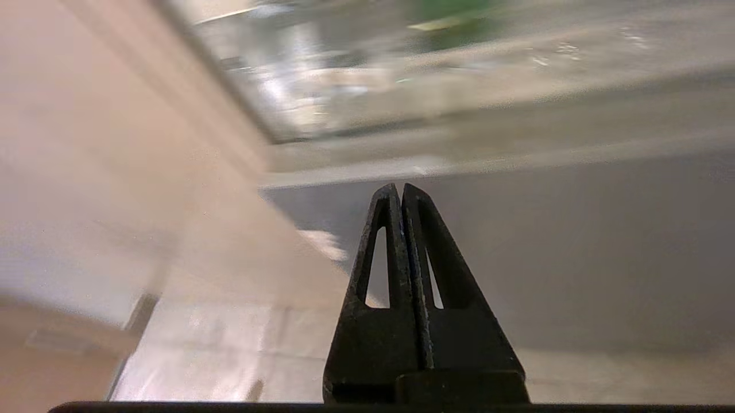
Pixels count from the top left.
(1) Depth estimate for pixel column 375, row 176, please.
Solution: ~0.362m
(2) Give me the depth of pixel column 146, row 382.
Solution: ~1.351m
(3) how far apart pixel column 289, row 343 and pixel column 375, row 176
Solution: ~1.006m
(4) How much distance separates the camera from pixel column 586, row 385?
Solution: ~0.872m
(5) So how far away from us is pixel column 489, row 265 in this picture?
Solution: ~0.504m
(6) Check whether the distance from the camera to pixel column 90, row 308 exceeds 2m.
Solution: no
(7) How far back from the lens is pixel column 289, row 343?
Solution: ~1.207m
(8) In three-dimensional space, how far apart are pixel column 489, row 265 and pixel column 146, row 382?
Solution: ~1.418m
